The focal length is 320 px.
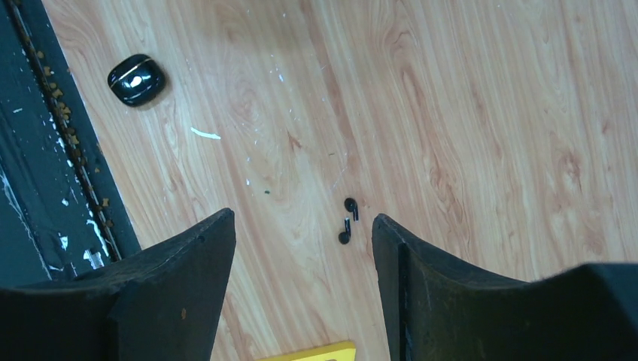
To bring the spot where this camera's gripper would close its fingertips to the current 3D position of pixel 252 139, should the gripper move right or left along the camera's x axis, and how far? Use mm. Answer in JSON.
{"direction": "left", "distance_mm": 67}

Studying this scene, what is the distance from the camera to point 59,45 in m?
0.335

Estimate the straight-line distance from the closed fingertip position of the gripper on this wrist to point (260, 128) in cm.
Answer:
24.1

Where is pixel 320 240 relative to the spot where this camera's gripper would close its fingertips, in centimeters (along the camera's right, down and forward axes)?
(1.2, 5.7, 24.3)

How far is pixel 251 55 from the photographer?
36.3cm

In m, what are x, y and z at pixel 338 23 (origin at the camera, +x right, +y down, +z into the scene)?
(0.027, -0.180, 0.374)

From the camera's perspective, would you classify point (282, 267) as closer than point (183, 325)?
No

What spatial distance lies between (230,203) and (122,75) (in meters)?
0.172

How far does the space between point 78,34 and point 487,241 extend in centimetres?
54.0

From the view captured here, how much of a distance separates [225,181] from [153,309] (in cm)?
30.5

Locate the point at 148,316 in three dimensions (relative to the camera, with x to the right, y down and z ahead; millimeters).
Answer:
(-37, 31, 72)

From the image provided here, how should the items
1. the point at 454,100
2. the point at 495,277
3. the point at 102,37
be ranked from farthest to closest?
the point at 454,100 > the point at 102,37 > the point at 495,277

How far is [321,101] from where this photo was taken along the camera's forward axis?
379 millimetres

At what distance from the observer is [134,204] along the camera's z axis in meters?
0.357

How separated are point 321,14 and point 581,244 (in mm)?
468

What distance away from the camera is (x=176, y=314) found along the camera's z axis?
8.6 centimetres

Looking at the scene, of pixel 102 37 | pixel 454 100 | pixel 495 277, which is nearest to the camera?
pixel 495 277

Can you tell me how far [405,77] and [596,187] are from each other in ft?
1.033

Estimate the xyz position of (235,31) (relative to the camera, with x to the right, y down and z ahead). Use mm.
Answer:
(-89, -164, 358)

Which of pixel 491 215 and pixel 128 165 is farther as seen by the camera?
pixel 491 215

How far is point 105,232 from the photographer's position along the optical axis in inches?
14.22

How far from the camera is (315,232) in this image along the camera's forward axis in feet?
1.281

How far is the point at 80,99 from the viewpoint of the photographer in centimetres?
34.6

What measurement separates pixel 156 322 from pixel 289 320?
34.9cm

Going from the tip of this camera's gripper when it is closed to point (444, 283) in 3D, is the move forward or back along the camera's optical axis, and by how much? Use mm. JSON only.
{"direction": "back", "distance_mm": 84}

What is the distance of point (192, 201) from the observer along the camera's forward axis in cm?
36.7

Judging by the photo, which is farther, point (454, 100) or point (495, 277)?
point (454, 100)
